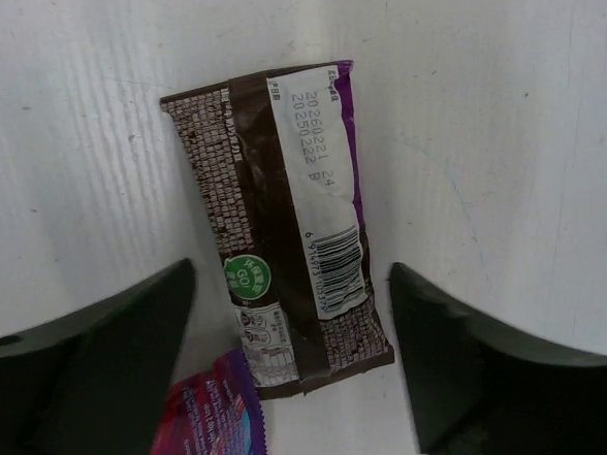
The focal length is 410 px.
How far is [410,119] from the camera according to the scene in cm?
14.4

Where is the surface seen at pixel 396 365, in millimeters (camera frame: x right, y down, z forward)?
(41, 60, 174)

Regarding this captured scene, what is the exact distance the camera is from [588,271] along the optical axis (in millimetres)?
170

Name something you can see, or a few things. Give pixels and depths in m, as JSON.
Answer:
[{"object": "brown bar", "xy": [287, 231], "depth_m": 0.128}]

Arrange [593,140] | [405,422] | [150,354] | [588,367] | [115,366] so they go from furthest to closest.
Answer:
1. [405,422]
2. [593,140]
3. [150,354]
4. [115,366]
5. [588,367]

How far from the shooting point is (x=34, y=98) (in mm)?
131

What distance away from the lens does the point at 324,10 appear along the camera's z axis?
0.131 meters

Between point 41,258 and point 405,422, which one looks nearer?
point 41,258

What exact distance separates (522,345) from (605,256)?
0.419 ft

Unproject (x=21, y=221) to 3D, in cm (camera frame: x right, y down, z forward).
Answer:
(-9.9, -0.2, 14.2)

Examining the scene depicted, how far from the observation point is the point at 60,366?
0.223 feet

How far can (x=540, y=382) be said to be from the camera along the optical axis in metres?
0.056

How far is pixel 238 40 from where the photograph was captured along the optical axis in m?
0.132

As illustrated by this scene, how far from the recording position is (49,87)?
5.13 inches

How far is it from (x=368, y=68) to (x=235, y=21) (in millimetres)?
46

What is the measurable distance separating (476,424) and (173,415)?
0.337 ft

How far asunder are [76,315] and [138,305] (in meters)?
0.014

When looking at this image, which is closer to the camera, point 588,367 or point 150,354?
point 588,367
